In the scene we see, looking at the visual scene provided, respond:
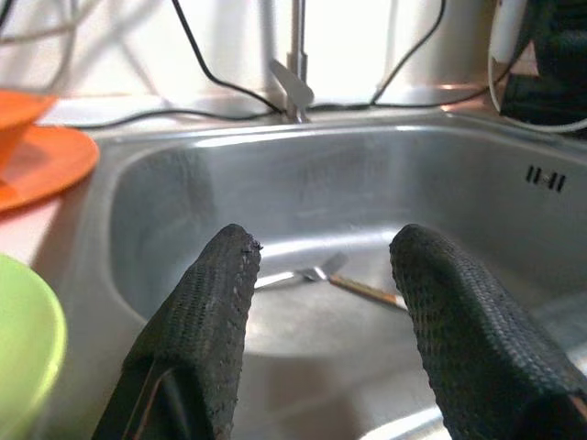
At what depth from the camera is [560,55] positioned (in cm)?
47.6

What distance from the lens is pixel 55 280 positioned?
0.188 meters

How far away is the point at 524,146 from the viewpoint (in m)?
0.460

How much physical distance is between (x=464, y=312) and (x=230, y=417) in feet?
0.162

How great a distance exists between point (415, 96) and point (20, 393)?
676 mm

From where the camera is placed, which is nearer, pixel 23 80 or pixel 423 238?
pixel 423 238

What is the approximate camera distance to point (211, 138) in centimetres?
44.8

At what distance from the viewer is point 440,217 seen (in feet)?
1.858

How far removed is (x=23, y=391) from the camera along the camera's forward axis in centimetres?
10.8

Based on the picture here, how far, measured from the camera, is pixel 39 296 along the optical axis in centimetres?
14.5

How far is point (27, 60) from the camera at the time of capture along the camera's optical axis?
0.438 meters

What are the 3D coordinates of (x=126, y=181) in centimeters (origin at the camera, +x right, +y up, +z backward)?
(-16.0, 3.8, -34.9)

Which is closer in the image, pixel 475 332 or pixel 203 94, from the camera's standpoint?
pixel 475 332

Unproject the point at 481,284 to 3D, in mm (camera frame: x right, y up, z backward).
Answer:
(35, -12, -69)

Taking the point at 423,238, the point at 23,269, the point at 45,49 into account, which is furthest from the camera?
the point at 45,49

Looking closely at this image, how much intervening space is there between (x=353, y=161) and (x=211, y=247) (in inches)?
18.20

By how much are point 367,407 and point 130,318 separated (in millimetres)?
106

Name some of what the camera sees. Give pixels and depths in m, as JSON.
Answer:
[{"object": "fork", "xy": [316, 271], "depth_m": 0.506}]
